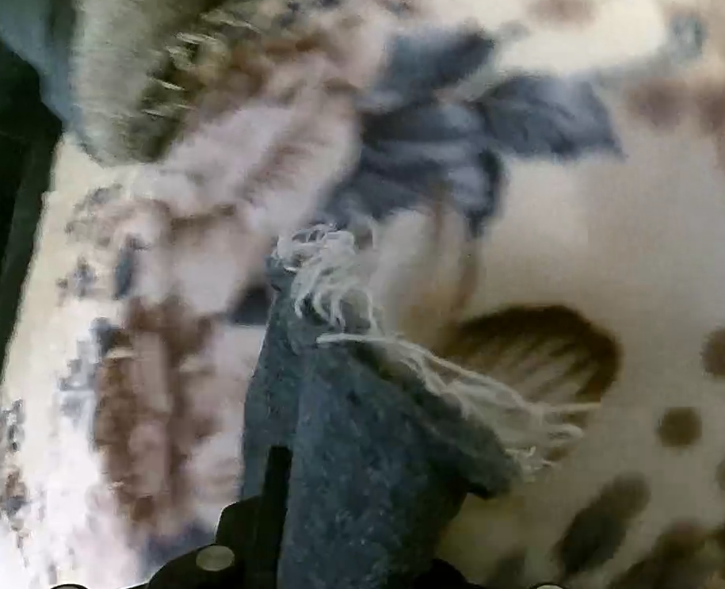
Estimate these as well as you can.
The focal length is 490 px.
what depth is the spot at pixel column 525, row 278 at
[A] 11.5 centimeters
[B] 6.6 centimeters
A

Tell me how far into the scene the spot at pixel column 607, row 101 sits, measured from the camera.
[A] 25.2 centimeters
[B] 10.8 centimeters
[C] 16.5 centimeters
B

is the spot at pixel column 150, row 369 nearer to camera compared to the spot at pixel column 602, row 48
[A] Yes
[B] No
B

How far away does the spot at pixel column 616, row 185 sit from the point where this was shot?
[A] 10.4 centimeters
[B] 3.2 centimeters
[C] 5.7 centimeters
A

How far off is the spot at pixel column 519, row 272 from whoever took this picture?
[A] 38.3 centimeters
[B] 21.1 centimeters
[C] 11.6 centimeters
C

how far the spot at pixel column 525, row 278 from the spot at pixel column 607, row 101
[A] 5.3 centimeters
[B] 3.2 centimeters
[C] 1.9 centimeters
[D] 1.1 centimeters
A

